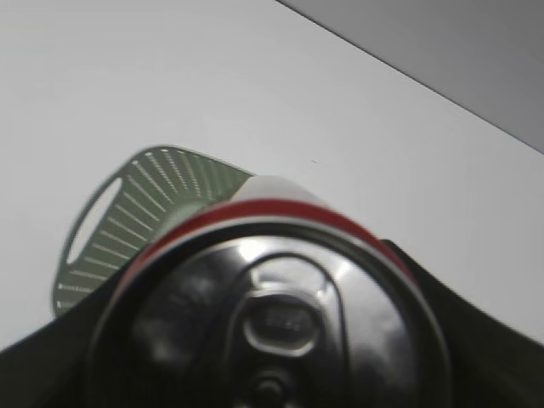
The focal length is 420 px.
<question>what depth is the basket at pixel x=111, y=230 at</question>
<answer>37.8 cm.</answer>
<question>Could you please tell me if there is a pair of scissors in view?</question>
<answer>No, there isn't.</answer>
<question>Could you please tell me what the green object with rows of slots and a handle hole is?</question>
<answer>A plastic basket</answer>
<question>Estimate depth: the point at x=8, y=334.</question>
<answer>35.3 cm.</answer>
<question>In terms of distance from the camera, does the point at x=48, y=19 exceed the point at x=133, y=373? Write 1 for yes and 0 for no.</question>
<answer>1</answer>
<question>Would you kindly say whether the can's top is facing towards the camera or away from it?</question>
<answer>The can's top is facing towards the camera.</answer>
